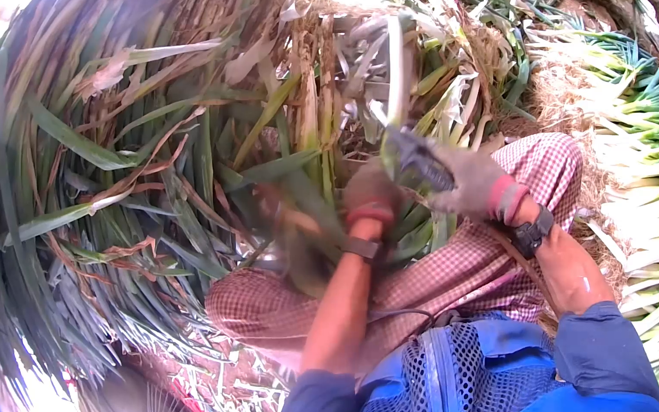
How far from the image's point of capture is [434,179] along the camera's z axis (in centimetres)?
33.9

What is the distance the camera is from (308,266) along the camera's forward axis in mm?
462

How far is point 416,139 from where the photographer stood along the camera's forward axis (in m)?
0.370

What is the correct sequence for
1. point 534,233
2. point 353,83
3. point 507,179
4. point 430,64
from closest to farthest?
point 534,233 < point 507,179 < point 353,83 < point 430,64

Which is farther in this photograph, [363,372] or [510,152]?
[510,152]

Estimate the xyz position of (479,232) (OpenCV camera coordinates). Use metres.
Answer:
(0.236, 0.045, 0.371)

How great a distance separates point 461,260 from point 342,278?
172mm

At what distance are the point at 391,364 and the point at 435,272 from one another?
0.147 metres

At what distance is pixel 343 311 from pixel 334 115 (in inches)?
15.40

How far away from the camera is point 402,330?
0.338m

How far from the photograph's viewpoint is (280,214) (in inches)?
20.92

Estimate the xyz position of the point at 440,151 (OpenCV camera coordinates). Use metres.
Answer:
(0.149, -0.073, 0.331)

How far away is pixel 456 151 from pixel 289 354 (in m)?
0.397

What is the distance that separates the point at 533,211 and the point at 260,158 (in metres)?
0.512

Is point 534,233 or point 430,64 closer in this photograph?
point 534,233

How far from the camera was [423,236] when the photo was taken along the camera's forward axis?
48.1cm

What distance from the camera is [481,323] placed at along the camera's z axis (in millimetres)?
243

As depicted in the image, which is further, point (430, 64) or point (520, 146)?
point (430, 64)

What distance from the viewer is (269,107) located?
1.668 feet

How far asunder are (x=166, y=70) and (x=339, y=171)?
40.8 cm

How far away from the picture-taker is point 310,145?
50.5 centimetres

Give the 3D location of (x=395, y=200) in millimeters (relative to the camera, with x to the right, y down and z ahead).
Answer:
(97, -7, 383)

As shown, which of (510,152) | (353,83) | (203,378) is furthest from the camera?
(203,378)
